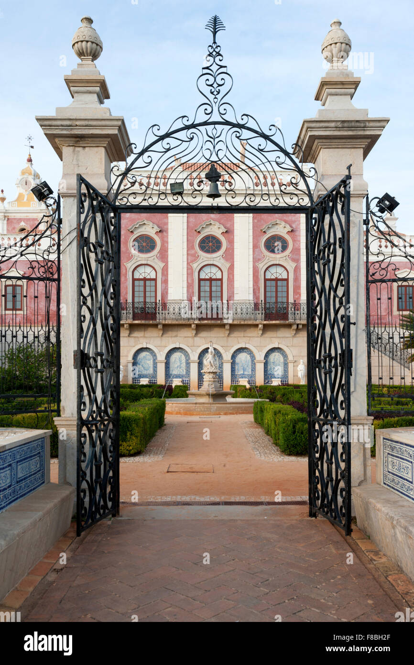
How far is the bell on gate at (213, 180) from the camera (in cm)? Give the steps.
Edge pixels: (213, 163), (212, 199)
Real size ~ 34.1 cm
Size in pixels = sqrt((213 - 212)**2 + (199 - 163)**2) = 36 px
Focal length ~ 530 px
Distance from the camera = focal length * real size / size in pixels = 530 * 34.1 / 36 = 502.0 cm
